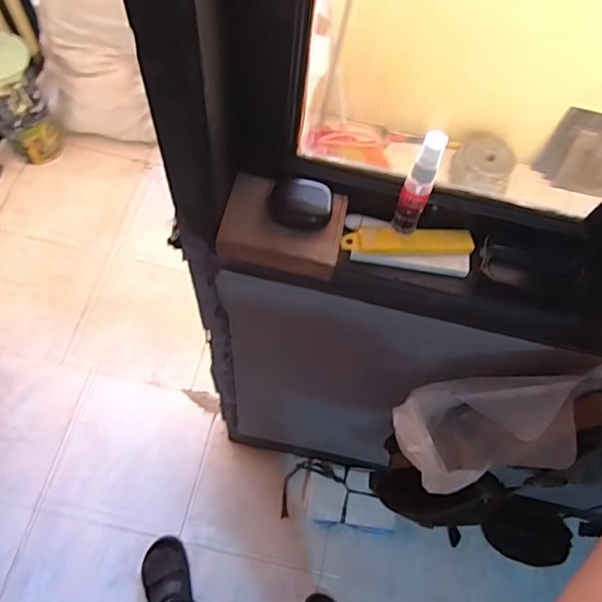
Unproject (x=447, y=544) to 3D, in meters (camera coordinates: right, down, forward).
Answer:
(0.421, 0.696, 1.495)

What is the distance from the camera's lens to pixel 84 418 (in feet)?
5.221

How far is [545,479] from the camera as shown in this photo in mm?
642

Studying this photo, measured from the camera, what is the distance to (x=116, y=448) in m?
1.561

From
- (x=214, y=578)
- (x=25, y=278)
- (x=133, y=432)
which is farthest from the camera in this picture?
(x=25, y=278)

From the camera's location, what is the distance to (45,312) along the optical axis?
1.728 metres

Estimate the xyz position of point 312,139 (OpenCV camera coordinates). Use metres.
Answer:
(0.045, -0.603, 1.951)

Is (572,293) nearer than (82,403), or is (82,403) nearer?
(572,293)

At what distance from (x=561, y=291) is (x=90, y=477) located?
1.428m

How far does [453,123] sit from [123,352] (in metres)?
1.470

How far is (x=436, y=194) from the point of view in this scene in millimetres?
484

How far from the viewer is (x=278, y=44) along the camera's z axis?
391 mm

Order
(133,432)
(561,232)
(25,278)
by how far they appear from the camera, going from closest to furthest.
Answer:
(561,232)
(133,432)
(25,278)

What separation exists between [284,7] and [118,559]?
1494mm

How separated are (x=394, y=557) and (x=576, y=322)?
3.968 ft

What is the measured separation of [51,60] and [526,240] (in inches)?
77.03

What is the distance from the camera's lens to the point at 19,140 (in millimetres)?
1837

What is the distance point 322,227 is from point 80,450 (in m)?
1.353

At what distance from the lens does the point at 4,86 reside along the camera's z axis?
1641 mm

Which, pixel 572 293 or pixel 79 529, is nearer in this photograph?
pixel 572 293

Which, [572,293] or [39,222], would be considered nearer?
[572,293]

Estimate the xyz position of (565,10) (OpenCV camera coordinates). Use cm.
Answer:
(86.5, -94.8, 168.5)

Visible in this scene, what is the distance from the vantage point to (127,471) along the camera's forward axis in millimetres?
1532
